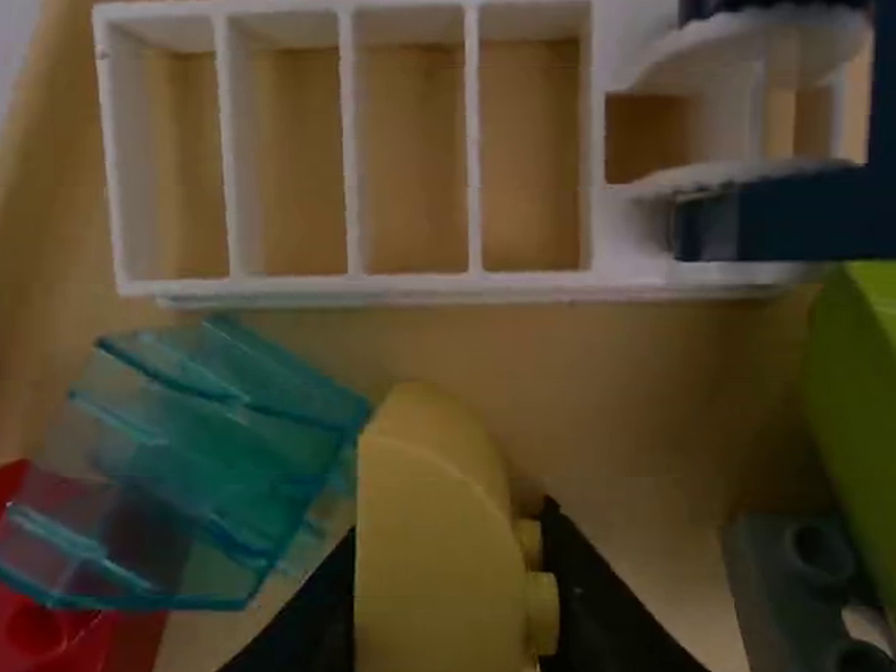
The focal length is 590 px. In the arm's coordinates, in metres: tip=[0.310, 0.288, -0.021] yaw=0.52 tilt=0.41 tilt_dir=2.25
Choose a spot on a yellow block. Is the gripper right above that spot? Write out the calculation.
Yellow block: pixel (437, 567)
Going straight down, the gripper lands at: (460, 551)
Error right in the picture ≈ -0.001 m
Error up in the picture ≈ 0.009 m, after correcting for the viewing angle (in raw pixels, the point is below the landing spot)
Picture right, in the arm's axes = (cos(yaw), sin(yaw)) = (cos(0.52), sin(0.52)) = (0.868, 0.497)
Picture up, in the arm's axes = (-sin(yaw), cos(yaw)) = (-0.497, 0.868)
Move = error right * picture right + error up * picture up = -0.001 * (0.868, 0.497) + 0.009 * (-0.497, 0.868) = (-0.005, 0.007) m
New position = tip + move = (0.310, 0.288) + (-0.005, 0.007) = (0.305, 0.295) m
Length of the move = sqrt((-0.005)^2 + 0.007^2) = 0.009 m
Lined up (within 0.02 m)? 0.009 < 0.02, so yes
